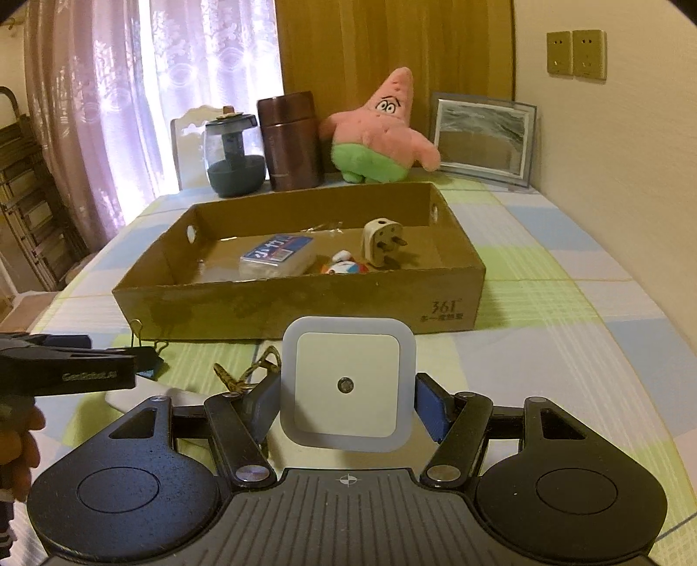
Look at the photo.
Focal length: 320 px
Input: Taking depth into account, what's the distance between the spot at pixel [231, 48] and the spot at pixel [218, 373]?
Output: Approx. 156.8cm.
Input: Of the spot at pixel [305, 260] and the spot at pixel [218, 373], which is a longer way from the camera?
Output: The spot at pixel [305, 260].
Input: Could you estimate how far the spot at pixel [593, 156] is from the camera?
Output: Approx. 36.4cm.
